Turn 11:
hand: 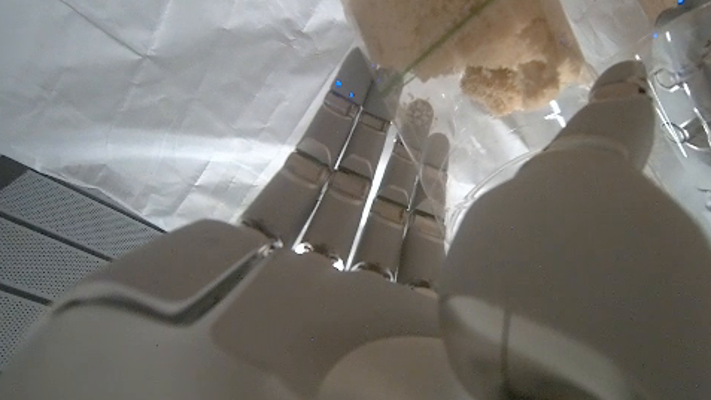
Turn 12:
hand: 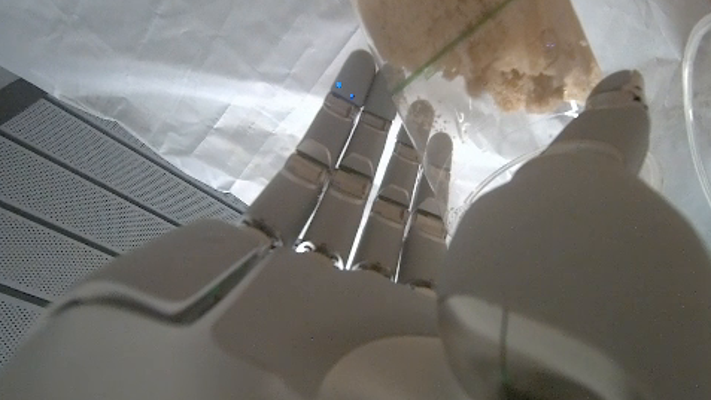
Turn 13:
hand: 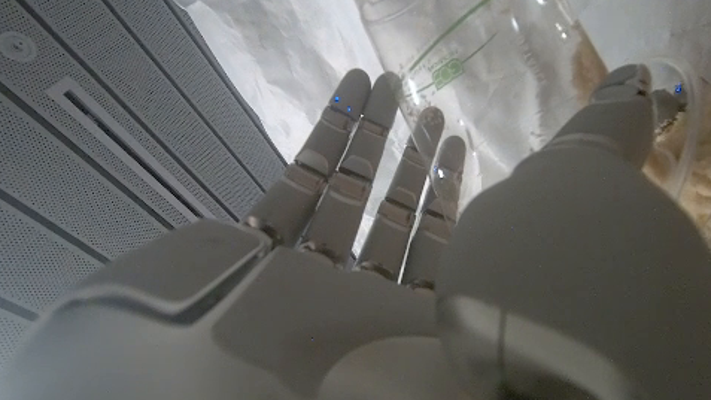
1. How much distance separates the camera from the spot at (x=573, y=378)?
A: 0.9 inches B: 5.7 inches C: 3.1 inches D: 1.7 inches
D: 1.7 inches
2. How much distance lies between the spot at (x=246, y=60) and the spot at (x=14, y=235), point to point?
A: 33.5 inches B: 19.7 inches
A: 33.5 inches
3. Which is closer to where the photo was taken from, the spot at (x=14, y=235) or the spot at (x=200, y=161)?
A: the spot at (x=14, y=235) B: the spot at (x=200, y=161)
A: the spot at (x=14, y=235)
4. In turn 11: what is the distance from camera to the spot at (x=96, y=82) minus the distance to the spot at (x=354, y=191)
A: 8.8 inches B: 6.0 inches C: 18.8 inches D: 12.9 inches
C: 18.8 inches
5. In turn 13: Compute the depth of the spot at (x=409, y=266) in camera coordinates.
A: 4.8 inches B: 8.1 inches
A: 4.8 inches
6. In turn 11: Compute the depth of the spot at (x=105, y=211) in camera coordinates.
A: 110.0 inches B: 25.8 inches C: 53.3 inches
C: 53.3 inches
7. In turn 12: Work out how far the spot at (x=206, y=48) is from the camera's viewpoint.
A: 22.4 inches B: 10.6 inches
A: 22.4 inches
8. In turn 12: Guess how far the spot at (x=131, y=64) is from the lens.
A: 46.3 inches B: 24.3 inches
B: 24.3 inches
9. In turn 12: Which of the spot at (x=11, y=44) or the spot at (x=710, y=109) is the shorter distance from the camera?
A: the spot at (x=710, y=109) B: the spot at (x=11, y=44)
A: the spot at (x=710, y=109)
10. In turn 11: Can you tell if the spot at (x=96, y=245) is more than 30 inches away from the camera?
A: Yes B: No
A: Yes
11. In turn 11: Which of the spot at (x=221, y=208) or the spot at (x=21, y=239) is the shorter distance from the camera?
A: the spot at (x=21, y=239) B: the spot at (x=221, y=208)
B: the spot at (x=221, y=208)
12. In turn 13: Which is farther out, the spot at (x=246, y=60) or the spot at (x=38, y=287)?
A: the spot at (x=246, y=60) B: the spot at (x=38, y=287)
B: the spot at (x=38, y=287)
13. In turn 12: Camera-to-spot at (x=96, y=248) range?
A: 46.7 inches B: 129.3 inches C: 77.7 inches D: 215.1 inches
A: 46.7 inches
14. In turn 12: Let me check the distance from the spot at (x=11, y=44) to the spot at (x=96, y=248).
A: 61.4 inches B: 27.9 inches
B: 27.9 inches
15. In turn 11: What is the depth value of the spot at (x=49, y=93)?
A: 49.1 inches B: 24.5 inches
B: 24.5 inches
